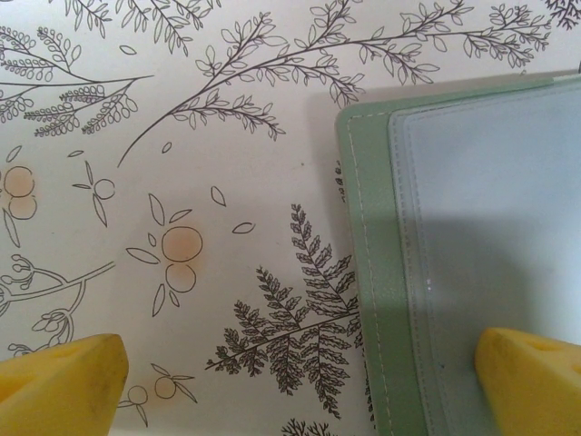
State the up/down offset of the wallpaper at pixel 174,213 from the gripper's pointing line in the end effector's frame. up: 1 inch
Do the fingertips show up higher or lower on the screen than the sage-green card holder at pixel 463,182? lower
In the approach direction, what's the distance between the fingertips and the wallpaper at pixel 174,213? 1 inch
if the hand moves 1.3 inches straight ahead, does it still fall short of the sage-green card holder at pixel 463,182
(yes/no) no
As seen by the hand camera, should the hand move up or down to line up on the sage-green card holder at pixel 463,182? up
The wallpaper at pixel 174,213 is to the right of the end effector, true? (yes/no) no
